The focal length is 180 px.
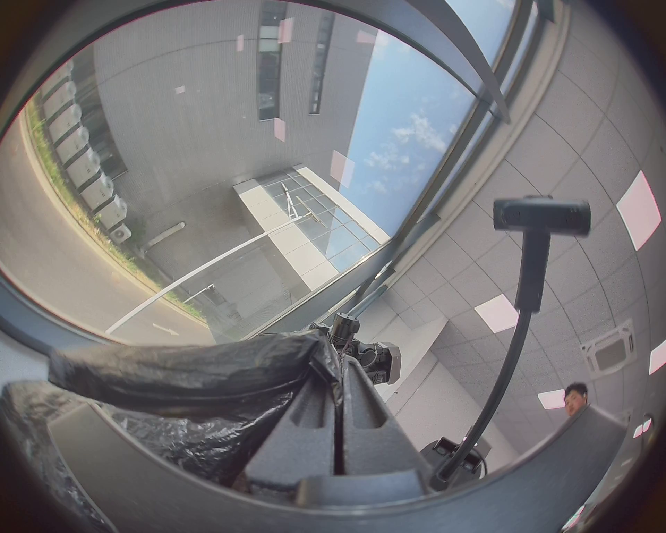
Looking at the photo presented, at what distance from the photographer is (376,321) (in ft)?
12.65

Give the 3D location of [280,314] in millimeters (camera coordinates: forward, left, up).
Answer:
(1213, 365, -332)

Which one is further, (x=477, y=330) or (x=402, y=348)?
(x=402, y=348)

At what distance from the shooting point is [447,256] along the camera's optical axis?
236.7 cm

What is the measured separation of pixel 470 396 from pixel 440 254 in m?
3.78

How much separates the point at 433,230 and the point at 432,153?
1.57 m

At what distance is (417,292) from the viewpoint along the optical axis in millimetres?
3202

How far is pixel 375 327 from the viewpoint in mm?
3774

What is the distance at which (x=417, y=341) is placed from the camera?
2958mm

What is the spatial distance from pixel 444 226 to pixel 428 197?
1066 mm

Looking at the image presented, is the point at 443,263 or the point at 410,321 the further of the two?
the point at 410,321

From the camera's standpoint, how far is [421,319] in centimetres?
344.5

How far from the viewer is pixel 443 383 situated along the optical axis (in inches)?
129.83

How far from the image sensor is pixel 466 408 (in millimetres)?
2961

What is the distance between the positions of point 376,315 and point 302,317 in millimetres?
3011

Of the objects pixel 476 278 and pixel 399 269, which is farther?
pixel 399 269

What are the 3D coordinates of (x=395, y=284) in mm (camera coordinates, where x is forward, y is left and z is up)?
(3605, -1296, -356)

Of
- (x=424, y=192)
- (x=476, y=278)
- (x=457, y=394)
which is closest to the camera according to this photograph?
(x=424, y=192)

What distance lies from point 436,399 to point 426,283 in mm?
2751

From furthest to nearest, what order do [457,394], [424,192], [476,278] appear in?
[457,394], [476,278], [424,192]

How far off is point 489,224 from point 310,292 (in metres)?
2.14

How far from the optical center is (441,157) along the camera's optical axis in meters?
1.06

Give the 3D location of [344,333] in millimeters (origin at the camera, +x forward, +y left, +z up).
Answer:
(392, -27, -150)
